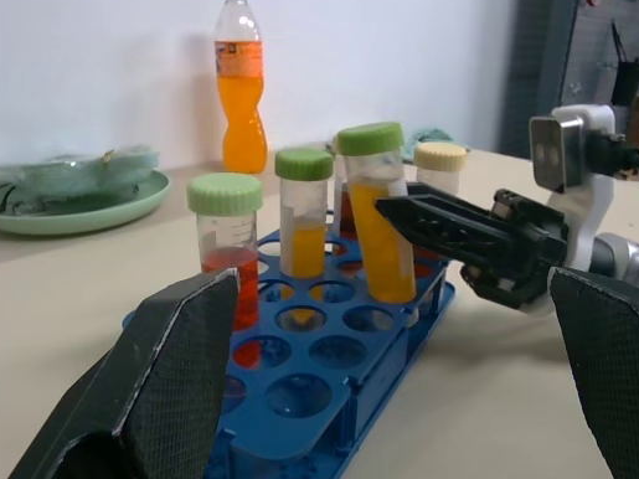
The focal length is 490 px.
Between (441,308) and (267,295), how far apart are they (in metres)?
0.130

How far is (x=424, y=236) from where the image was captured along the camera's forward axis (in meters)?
0.256

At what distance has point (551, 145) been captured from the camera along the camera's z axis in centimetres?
25.6

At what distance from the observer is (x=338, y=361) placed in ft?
0.774

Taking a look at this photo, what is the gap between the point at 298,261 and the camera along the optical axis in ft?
0.984

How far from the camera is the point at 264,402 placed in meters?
0.200

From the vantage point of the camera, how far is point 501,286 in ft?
0.899

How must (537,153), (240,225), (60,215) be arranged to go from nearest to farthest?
(240,225)
(537,153)
(60,215)

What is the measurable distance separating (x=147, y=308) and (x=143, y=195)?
0.503 metres

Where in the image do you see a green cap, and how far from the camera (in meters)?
(304, 165), 0.273 meters

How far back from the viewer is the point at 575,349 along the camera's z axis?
0.288 ft

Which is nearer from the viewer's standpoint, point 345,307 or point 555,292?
point 555,292

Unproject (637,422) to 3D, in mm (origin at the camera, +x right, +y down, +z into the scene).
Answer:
(47, 27, 68)

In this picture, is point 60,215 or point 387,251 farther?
point 60,215

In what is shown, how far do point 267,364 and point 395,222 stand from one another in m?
0.097

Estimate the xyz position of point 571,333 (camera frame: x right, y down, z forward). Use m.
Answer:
(0.047, 0.018, 0.089)

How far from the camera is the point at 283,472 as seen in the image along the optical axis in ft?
0.708

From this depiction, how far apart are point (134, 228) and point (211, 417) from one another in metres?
0.456
